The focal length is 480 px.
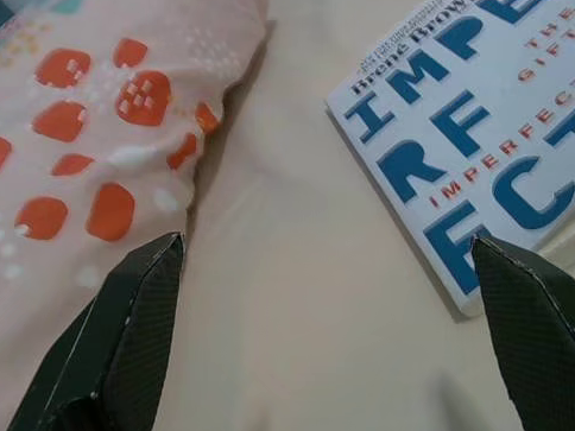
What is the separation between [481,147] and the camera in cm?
22.4

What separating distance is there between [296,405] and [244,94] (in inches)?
12.38

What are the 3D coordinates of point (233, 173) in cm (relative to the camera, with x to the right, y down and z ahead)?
(-4.1, -3.2, 36.6)

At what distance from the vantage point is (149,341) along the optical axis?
0.276 ft

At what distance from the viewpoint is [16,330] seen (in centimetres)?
20.8

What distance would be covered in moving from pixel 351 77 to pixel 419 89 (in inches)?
2.82

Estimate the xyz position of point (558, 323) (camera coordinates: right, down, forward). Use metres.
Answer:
(0.043, 0.017, 0.076)

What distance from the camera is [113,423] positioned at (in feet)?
0.23

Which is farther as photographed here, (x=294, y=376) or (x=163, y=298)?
(x=294, y=376)

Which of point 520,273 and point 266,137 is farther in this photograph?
point 266,137

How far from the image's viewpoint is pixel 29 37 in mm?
336

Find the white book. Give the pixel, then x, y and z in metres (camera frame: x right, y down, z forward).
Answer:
[504, 133], at (0.100, -0.038, 0.219)

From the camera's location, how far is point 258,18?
449 millimetres

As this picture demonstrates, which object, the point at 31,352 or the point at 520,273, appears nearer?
the point at 520,273

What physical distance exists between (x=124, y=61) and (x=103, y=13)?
5.5cm

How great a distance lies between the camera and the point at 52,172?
252 millimetres

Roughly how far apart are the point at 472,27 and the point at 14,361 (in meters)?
0.29

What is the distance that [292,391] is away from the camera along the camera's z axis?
0.720 ft
